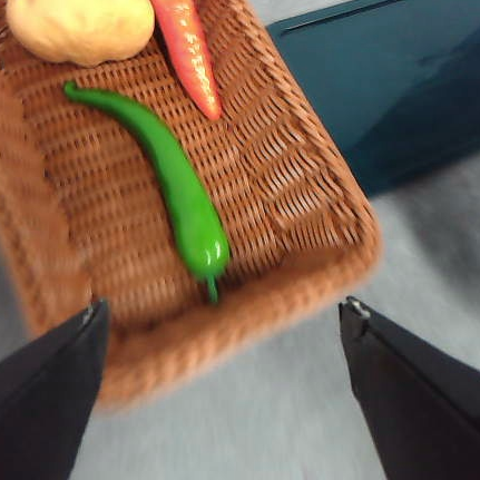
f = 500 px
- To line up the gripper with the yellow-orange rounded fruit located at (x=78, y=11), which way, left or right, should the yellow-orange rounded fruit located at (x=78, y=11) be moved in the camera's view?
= right
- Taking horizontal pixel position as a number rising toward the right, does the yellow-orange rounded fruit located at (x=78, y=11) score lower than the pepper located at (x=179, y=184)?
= yes
